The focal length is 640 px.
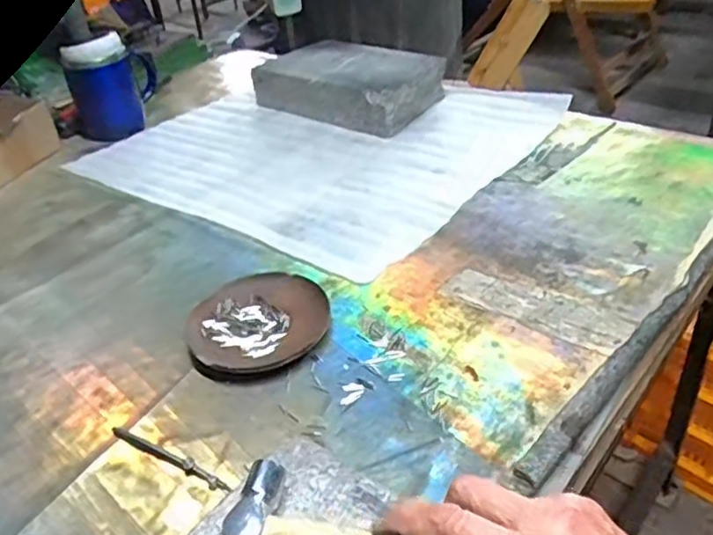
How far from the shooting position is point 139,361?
1.663 ft

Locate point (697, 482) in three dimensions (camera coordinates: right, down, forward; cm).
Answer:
(51.7, 32.6, 97.7)

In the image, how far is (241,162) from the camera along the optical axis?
2.571 feet

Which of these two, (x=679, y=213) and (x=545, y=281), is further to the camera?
(x=679, y=213)

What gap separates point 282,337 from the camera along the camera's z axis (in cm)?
51.9

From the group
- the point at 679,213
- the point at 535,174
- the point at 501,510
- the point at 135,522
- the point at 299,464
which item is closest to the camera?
the point at 501,510

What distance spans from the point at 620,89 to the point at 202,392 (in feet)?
6.906

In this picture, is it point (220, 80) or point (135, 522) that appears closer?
point (135, 522)

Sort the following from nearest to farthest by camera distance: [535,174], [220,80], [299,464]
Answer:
1. [299,464]
2. [535,174]
3. [220,80]

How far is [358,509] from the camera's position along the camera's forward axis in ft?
1.058

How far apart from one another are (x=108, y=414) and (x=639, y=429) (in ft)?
2.761

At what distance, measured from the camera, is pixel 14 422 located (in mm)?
478

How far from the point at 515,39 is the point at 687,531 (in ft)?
3.100

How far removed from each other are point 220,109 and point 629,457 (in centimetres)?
83.4

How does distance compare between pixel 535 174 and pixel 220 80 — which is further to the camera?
pixel 220 80

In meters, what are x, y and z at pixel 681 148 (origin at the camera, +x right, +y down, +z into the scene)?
(0.353, -0.130, 0.700)

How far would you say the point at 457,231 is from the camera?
2.046ft

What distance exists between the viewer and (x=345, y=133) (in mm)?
830

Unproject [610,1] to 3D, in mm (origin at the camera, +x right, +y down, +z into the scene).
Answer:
(808, -848, 2051)

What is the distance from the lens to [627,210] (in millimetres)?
628

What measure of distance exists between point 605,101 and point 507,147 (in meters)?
1.740

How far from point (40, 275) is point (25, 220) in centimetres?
13.3

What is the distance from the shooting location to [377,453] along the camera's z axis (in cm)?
42.2
